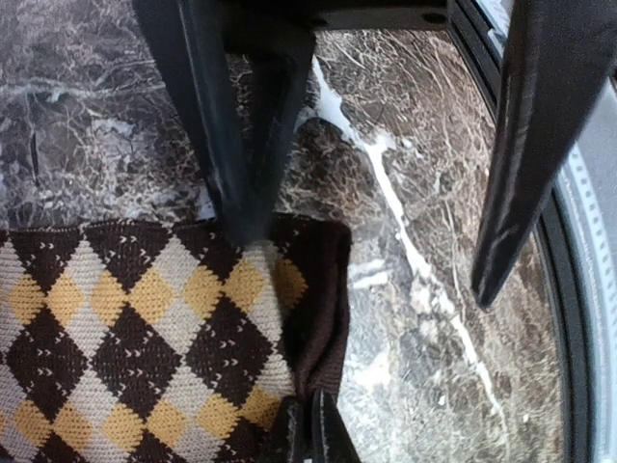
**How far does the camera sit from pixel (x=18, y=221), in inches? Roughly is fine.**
3 in.

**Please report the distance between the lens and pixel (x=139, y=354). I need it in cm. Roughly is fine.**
8 cm.

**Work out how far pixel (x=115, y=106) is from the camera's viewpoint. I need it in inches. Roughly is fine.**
4 in.

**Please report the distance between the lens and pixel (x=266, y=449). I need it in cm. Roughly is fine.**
6 cm.

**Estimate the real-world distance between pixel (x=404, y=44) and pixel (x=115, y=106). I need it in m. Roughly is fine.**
0.15 m.

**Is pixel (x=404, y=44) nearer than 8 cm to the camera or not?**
Nope.

